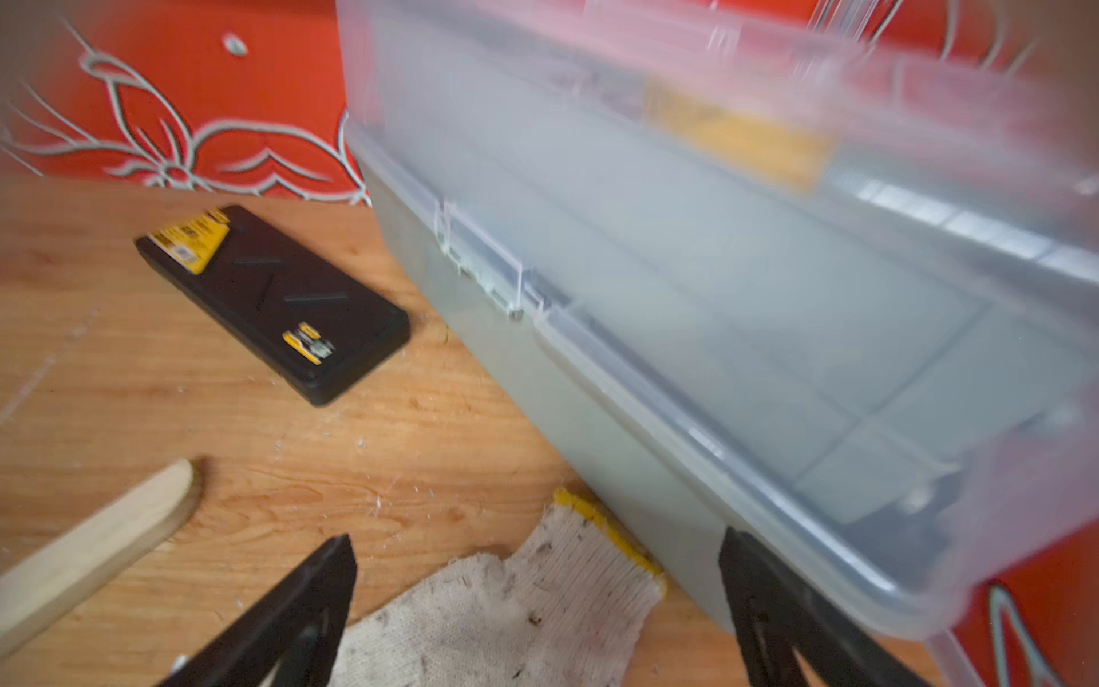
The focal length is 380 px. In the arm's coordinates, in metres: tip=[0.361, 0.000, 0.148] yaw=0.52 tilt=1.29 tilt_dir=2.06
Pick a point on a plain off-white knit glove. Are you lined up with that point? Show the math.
Plain off-white knit glove: pixel (505, 612)
Going straight down, the gripper lands at: (510, 662)
Offset right in the image ≈ -0.003 m
Offset up in the image ≈ 0.018 m
Image right, in the arm's axes = (cos(yaw), sin(yaw)) = (cos(0.52), sin(0.52)) = (0.868, 0.497)
Image up, in the arm's axes = (-sin(yaw), cos(yaw)) = (-0.497, 0.868)
Move = offset right × image right + offset up × image up = -0.003 × (0.868, 0.497) + 0.018 × (-0.497, 0.868) = (-0.012, 0.014) m
Goal = tip + move = (0.361, 0.000) + (-0.012, 0.014) = (0.349, 0.014) m
Distance to move = √((-0.012)² + 0.014²) = 0.018 m
Lined up (within 0.02 m)? 0.018 < 0.02, so yes
